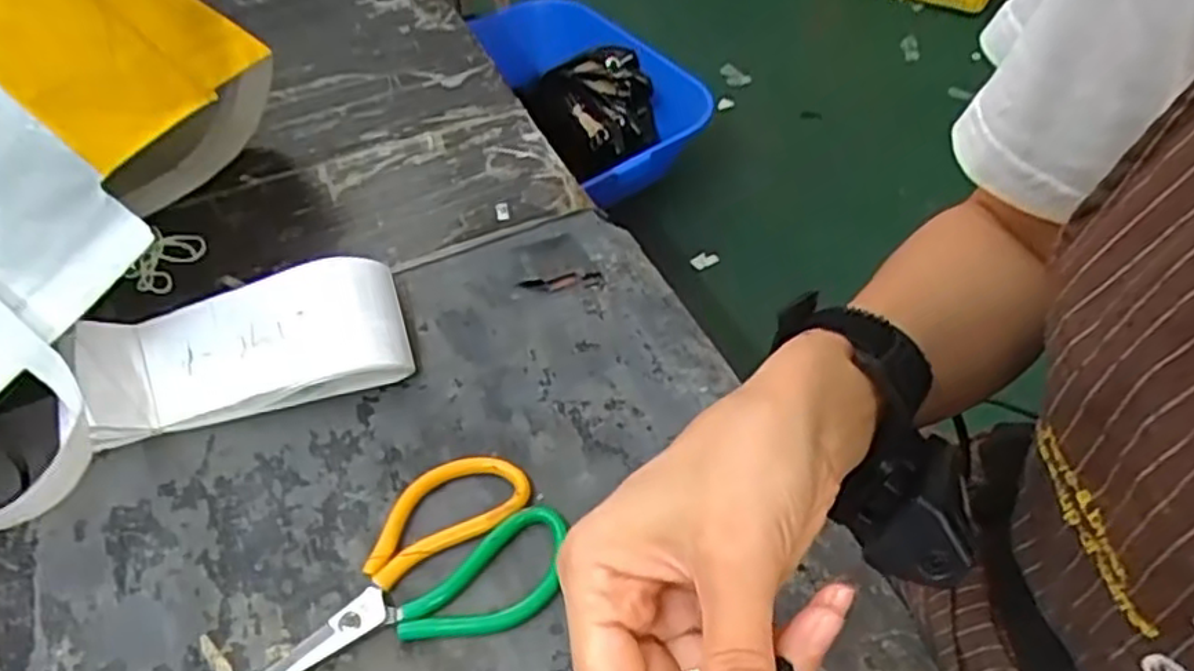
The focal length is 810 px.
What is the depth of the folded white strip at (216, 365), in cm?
49.2
